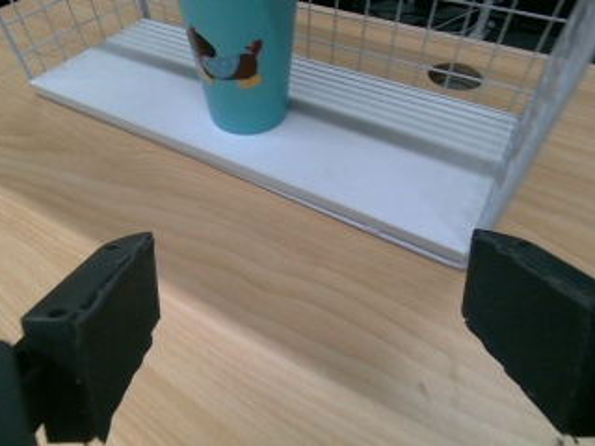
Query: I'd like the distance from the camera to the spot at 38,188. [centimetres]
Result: About 28.2cm.
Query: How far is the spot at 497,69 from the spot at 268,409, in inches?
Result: About 14.5in.
